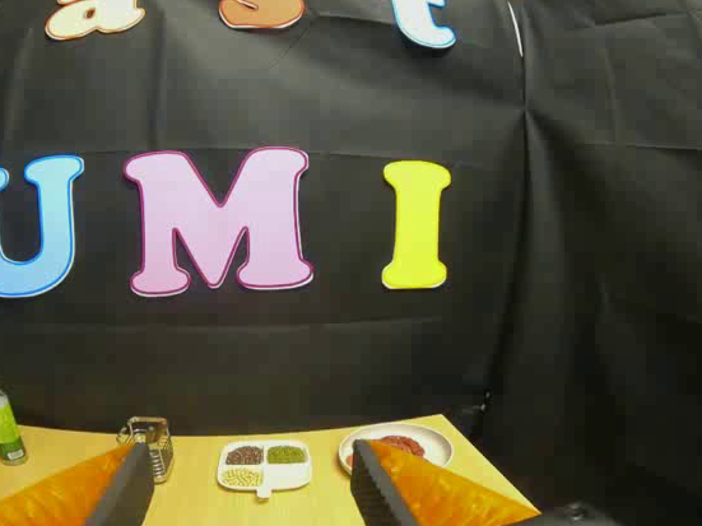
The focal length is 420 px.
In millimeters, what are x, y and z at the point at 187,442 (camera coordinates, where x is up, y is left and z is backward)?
(-413, 309, -713)

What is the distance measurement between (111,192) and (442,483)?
79.9cm

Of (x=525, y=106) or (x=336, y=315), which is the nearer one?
(x=336, y=315)

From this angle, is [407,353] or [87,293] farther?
[407,353]

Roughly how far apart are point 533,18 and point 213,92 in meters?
1.00

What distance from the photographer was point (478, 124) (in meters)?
0.95

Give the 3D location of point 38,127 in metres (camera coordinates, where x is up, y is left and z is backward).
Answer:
(0.337, 0.618, -0.640)

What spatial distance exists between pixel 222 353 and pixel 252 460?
0.26 metres

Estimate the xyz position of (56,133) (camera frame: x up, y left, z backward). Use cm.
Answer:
(31.7, 57.5, -65.4)

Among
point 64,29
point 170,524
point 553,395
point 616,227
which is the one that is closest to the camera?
point 170,524

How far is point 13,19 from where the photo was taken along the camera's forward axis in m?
0.58

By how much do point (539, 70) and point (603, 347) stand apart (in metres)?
0.84

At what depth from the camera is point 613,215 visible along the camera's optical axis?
87.5 cm

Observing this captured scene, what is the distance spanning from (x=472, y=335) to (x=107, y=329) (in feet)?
2.72

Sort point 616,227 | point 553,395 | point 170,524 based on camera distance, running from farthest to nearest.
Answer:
point 553,395
point 616,227
point 170,524

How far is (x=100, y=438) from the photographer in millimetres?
667

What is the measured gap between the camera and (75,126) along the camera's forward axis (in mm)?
665

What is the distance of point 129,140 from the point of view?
70.1 centimetres

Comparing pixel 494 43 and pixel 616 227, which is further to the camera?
pixel 494 43

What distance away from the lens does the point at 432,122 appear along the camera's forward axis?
0.91m

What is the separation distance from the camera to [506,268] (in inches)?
39.83

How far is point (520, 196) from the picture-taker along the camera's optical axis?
3.314 feet

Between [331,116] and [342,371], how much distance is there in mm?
618
